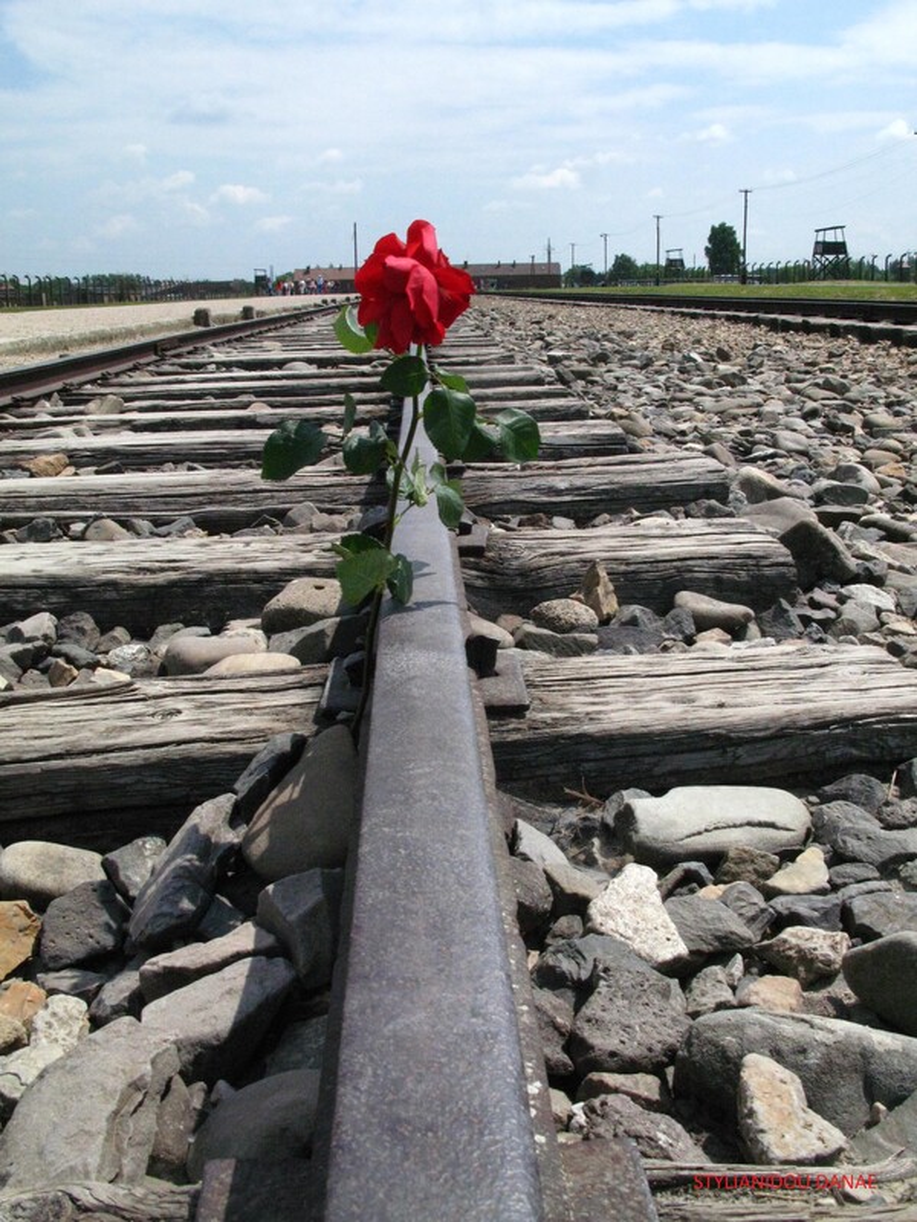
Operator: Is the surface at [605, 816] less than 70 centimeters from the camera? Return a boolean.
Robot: false
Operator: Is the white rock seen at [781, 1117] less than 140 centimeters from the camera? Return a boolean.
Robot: true
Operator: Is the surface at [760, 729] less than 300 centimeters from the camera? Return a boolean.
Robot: true
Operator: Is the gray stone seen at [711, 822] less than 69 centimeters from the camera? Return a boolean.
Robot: false
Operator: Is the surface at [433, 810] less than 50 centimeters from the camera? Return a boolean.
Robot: false
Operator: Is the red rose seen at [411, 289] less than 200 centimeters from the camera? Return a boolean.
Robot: true
